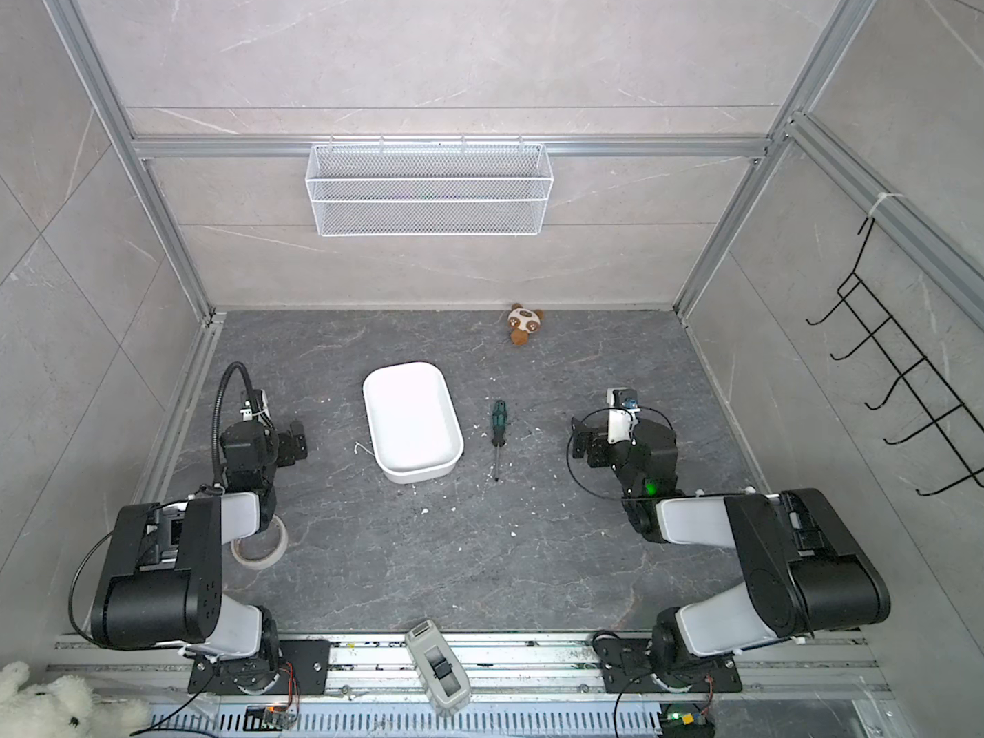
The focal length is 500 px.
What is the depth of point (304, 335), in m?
1.175
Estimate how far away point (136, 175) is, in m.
0.951
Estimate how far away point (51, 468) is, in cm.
76.9
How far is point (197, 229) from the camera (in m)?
1.086
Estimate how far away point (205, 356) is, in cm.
116.7
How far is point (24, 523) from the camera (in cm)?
71.8
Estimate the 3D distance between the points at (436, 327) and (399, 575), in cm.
56.4
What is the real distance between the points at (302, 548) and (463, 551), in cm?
27.7
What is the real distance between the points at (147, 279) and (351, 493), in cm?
61.3
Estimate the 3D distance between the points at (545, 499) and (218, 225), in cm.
87.7
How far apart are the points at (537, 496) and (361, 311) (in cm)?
59.8
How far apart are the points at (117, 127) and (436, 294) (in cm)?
72.6
